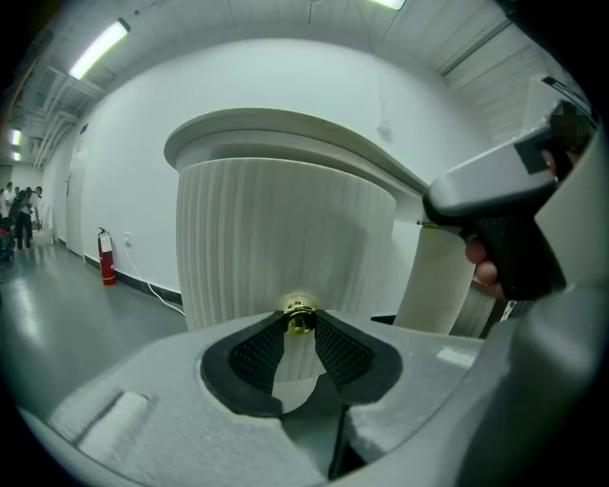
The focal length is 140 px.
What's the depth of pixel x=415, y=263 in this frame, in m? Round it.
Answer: 0.57m from the camera.
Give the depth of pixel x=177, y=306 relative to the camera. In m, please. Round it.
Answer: It's about 0.73m away.
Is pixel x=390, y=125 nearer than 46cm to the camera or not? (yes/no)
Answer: No
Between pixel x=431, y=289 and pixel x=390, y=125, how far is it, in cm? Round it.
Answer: They're about 98cm apart.
